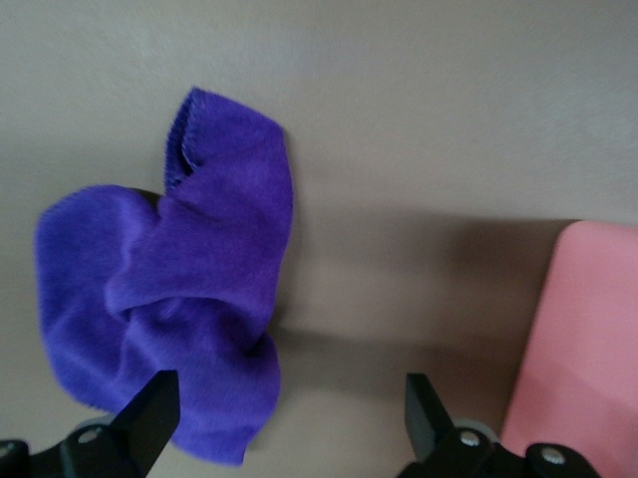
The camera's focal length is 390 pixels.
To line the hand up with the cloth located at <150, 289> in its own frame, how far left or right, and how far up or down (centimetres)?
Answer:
left: 6.4 centimetres and up: 3.8 centimetres
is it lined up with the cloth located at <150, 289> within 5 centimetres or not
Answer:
no
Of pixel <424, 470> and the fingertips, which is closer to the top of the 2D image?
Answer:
the fingertips
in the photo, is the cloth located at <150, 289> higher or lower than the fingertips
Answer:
higher
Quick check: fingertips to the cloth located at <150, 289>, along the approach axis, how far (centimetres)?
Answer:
0.9 centimetres
